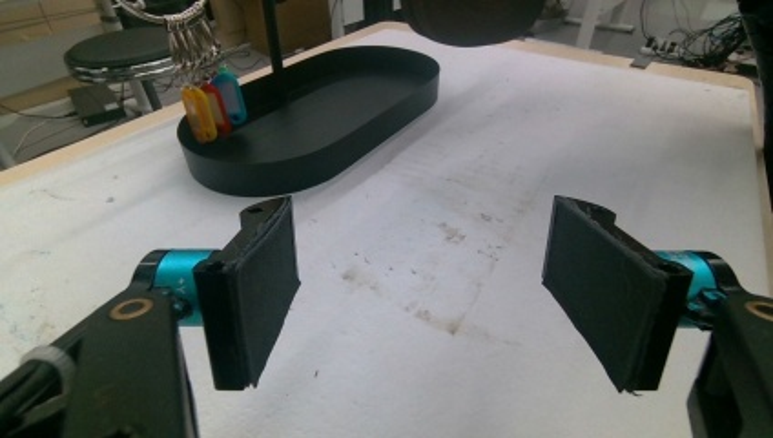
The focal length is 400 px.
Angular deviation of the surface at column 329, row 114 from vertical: 90 degrees
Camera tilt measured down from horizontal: 40 degrees
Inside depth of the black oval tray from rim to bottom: 0.03 metres
